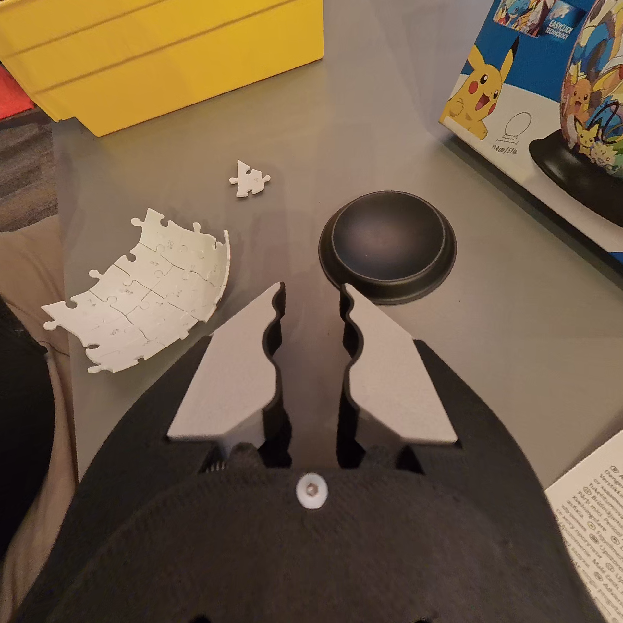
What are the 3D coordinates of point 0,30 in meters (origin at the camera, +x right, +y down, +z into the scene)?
(-0.240, -0.218, 0.202)

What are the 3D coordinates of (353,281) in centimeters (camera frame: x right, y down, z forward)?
(2.7, -1.9, 16.7)

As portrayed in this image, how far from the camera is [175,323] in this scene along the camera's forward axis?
0.18 meters

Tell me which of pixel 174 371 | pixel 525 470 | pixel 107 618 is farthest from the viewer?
pixel 174 371

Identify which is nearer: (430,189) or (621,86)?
(621,86)

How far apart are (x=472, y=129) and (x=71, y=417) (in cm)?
36.1

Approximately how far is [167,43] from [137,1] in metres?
0.03

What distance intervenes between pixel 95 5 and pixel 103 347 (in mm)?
269

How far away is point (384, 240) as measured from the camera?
17.1 cm

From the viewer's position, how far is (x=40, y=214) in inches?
53.65

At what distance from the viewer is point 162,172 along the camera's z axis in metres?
0.25

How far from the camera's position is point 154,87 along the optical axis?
0.861ft

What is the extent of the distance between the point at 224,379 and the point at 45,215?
1.93 m

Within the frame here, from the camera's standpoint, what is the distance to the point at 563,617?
3.7 centimetres

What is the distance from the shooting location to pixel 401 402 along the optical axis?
0.07m

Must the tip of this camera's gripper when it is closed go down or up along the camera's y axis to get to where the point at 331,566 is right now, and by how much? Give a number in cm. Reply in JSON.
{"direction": "down", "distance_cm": 5.5}

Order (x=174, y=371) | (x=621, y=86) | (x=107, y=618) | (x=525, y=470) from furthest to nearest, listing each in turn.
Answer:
(x=621, y=86), (x=174, y=371), (x=525, y=470), (x=107, y=618)

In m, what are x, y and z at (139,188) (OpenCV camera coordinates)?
(-0.164, -0.117, 0.248)

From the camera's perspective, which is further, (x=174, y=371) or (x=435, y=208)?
(x=435, y=208)

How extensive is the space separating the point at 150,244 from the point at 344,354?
160 millimetres

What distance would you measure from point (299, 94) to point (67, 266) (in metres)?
0.27

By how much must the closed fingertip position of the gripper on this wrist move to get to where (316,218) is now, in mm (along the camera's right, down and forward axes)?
(3, -57, 49)

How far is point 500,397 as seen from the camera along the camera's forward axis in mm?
137

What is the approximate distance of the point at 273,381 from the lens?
0.08m

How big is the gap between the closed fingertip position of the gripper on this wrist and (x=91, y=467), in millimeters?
118

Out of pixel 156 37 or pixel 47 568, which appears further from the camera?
pixel 156 37

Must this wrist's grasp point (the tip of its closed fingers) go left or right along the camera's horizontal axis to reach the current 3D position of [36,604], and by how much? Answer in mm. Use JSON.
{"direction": "left", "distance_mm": 42}
